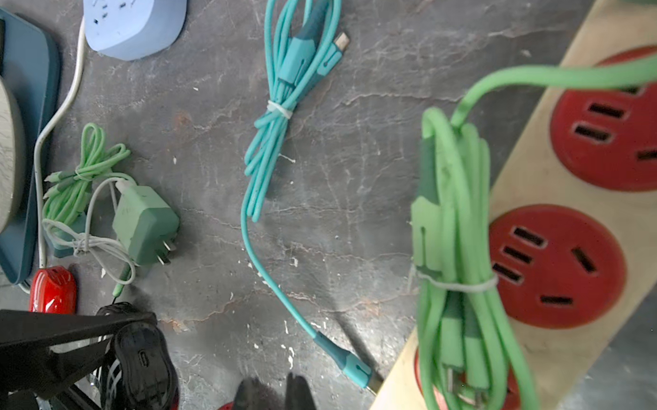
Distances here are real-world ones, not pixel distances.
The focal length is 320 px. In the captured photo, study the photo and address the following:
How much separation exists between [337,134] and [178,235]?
144mm

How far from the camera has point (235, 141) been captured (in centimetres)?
20.6

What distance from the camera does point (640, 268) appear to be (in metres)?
0.108

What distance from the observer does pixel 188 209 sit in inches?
8.93

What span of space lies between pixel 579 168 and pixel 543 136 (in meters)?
0.013

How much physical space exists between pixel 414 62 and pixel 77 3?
0.344 meters

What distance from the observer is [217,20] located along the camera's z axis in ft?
0.687

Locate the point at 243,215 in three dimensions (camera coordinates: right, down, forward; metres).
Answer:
(-0.051, 0.006, 0.183)

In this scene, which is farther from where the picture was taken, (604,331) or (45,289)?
(45,289)

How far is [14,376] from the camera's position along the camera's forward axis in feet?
0.440

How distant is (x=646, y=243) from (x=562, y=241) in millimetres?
18

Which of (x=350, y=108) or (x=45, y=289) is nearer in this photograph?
(x=350, y=108)

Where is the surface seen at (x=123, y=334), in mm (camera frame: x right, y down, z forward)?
(-106, 63, 149)

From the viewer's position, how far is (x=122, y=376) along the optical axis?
135 mm

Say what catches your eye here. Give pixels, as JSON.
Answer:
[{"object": "green cable", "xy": [464, 225]}]

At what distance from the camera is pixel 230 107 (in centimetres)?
20.7

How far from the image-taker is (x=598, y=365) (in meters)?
0.136

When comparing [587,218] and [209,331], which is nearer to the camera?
[587,218]
